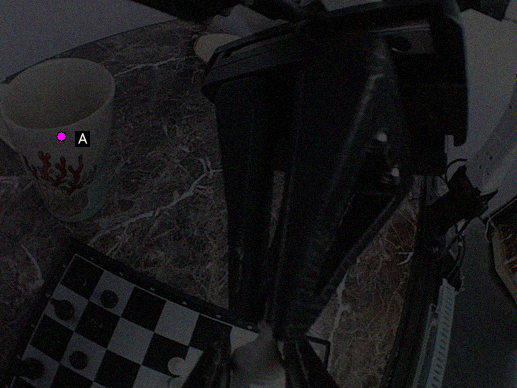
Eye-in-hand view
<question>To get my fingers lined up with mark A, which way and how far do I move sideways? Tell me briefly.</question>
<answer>My estimate is 12.7 cm to the left.</answer>
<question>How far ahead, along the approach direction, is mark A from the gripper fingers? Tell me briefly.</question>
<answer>Roughly 8.9 cm.</answer>
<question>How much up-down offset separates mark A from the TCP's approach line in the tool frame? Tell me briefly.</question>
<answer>About 6.1 cm up.</answer>
